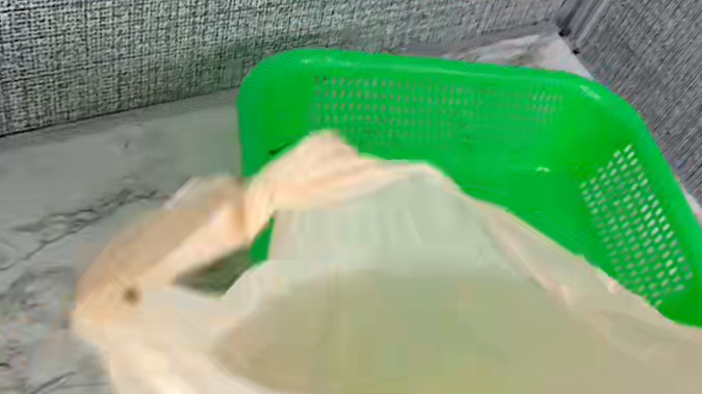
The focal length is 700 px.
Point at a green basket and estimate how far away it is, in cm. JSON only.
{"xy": [531, 138], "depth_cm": 66.8}
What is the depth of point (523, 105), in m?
0.640
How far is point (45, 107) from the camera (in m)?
0.557
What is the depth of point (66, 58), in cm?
53.8
